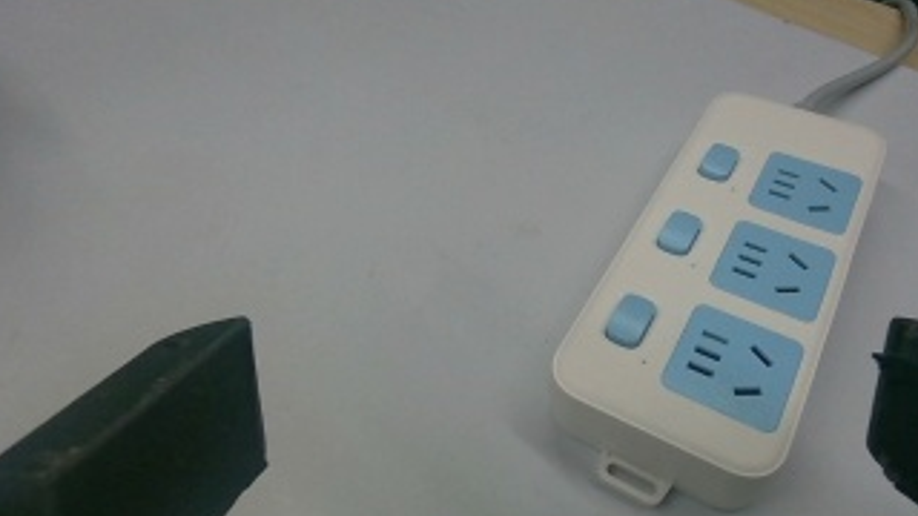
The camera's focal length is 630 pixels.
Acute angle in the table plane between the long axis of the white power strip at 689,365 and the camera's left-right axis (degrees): 57°
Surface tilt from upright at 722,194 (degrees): 89°
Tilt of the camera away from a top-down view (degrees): 42°
